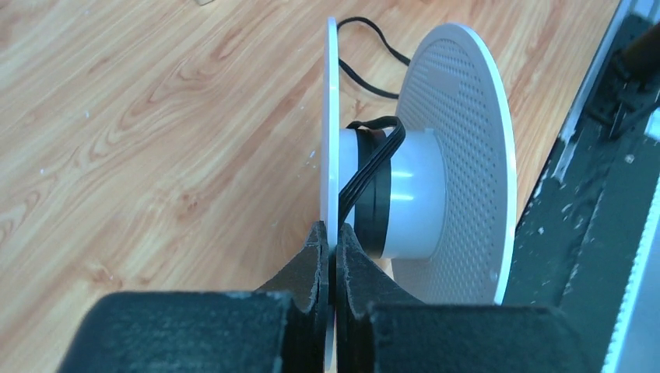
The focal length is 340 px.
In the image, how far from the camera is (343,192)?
0.465 ft

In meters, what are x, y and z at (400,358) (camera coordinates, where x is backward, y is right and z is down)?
(-0.030, 0.006, 0.015)

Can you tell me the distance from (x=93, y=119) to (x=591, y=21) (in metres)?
0.621

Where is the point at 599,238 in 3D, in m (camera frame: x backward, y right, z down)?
(-0.343, 0.271, 0.050)

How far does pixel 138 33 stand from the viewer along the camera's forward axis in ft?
1.170

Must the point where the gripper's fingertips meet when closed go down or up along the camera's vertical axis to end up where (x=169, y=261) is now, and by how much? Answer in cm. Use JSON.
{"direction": "down", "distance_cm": 4.4}

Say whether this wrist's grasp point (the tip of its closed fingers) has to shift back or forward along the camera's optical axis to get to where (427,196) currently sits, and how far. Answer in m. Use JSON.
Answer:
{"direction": "forward", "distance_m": 0.019}

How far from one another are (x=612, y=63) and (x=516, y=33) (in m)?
0.125

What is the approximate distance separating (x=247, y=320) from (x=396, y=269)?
20.0 centimetres

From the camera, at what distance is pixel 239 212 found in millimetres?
309

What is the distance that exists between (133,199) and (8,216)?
0.099 m

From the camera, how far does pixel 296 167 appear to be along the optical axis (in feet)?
1.085

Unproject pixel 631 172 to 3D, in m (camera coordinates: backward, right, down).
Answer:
(-0.374, 0.332, -0.020)

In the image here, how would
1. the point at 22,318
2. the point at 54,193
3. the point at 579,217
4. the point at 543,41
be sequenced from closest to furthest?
the point at 22,318 < the point at 54,193 < the point at 579,217 < the point at 543,41

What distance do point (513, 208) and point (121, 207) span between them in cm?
31.0

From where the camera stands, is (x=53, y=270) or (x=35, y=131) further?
(x=35, y=131)

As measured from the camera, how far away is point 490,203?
0.422ft

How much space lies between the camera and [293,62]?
0.370 m

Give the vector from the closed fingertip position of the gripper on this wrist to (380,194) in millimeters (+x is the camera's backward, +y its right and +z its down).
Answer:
(-20, 24, -15)

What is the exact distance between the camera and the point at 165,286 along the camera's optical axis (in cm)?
28.1

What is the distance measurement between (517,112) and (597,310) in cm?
22.1

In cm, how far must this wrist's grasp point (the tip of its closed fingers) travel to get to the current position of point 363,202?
2.8

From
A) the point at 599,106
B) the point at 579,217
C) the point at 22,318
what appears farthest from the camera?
the point at 599,106

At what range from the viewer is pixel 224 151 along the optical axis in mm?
326

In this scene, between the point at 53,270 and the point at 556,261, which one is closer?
the point at 53,270

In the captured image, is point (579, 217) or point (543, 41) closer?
point (579, 217)

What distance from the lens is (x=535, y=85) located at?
405 mm
